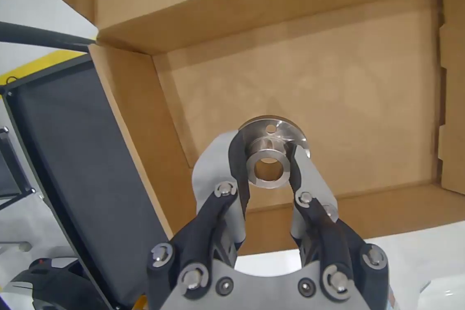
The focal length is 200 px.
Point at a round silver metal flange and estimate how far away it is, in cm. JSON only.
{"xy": [265, 134], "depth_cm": 13.7}
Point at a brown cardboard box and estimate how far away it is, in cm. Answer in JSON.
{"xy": [218, 30], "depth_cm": 17.6}
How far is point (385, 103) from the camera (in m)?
0.198
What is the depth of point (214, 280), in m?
0.063
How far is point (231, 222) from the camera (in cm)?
9.4
